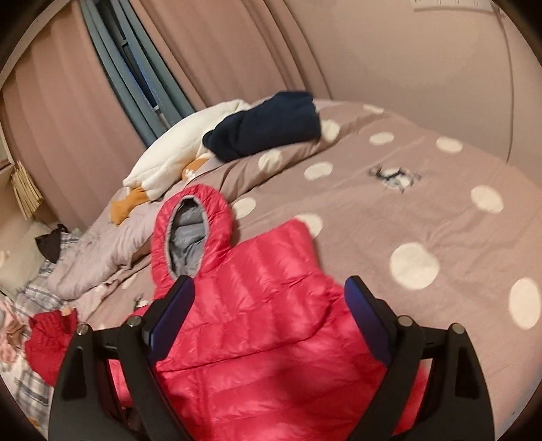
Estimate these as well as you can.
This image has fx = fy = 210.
Point to a bed. [423, 189]
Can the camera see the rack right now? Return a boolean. false
Where along the depth axis is the point at [293, 357], counting from the camera? The distance from the camera to the point at [293, 357] is 6.5 in.
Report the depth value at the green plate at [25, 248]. I don't see the green plate anywhere in the frame.
